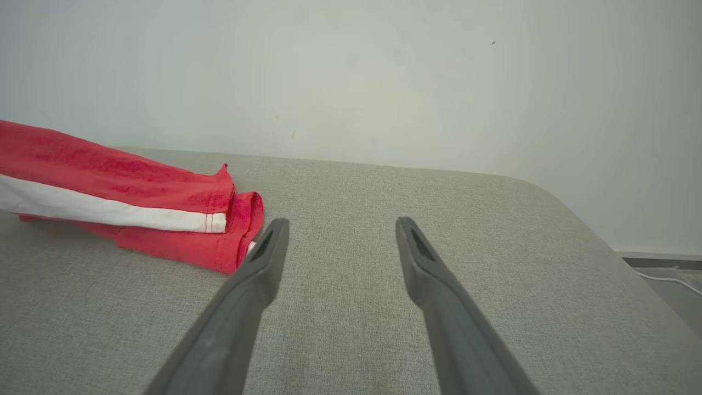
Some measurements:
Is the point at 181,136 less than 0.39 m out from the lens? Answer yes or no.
No

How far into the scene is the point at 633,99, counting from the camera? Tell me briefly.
Along the camera's viewing axis, the point at 633,99 is 51.8 cm out.

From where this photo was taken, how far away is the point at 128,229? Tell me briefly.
Seen from the camera, the point at 128,229 lies at a depth of 23.4 cm.

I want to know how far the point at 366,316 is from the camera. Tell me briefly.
The range from the camera to the point at 366,316 is 21.1 cm.

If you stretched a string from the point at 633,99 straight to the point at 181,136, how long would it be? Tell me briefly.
Going straight from the point at 633,99 to the point at 181,136 covers 95.4 cm.

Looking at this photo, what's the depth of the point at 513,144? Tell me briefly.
The camera is separated from the point at 513,144 by 57.3 cm.

